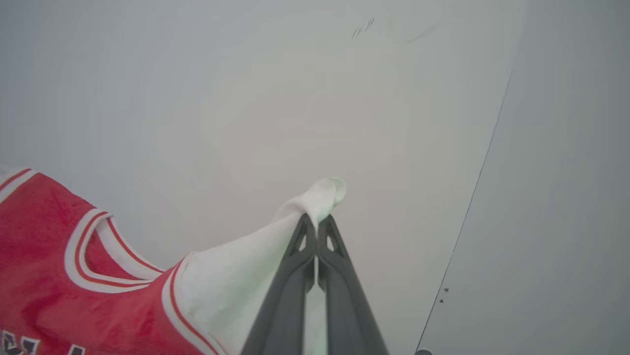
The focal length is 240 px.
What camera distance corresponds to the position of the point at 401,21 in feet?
1.240

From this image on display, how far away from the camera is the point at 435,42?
37.3 centimetres

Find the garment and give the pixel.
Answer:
(74, 295)

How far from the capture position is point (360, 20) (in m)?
0.387

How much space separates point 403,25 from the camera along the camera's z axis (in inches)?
14.88

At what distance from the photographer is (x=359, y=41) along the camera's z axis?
1.280 feet

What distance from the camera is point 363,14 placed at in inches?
15.15

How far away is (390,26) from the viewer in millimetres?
381
